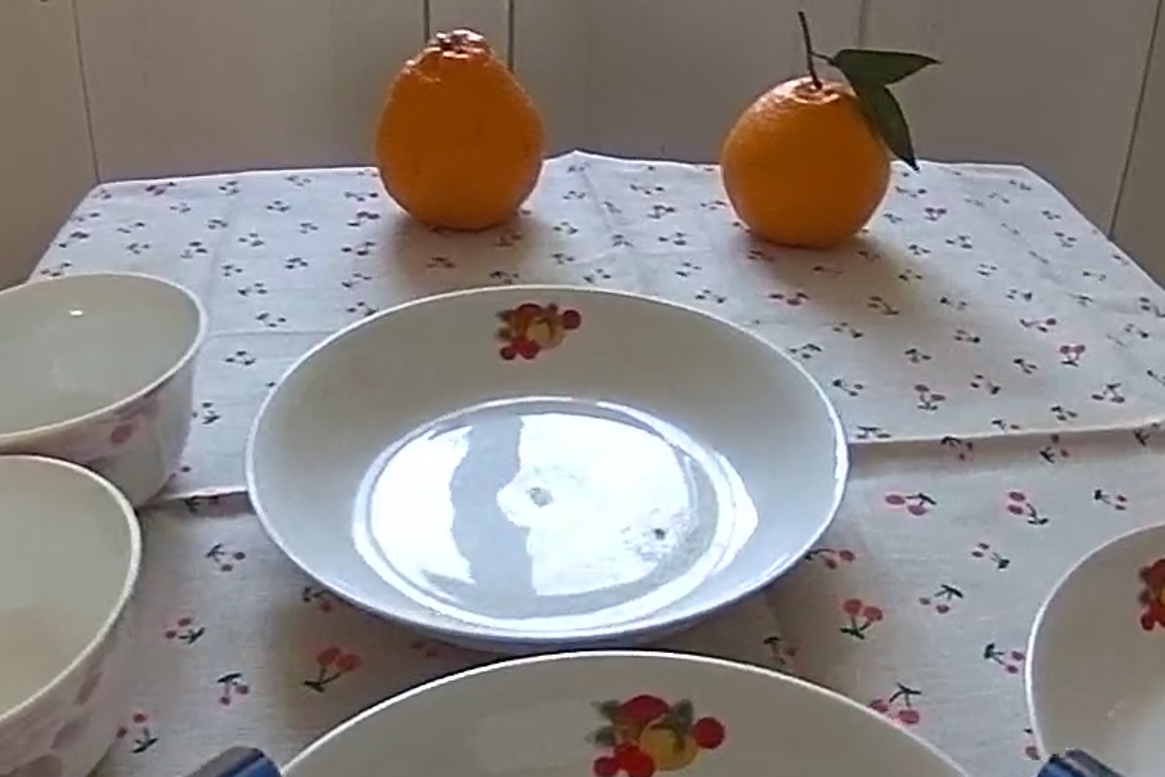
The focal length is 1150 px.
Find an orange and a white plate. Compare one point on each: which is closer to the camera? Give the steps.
Orange: pixel (456, 135), depth ≈ 49.1 cm
White plate: pixel (515, 466), depth ≈ 37.2 cm
Compare the depths: 37.2 < 49.1
Closer: white plate
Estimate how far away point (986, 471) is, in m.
0.40
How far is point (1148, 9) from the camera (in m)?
1.17
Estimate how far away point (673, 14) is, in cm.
111.1
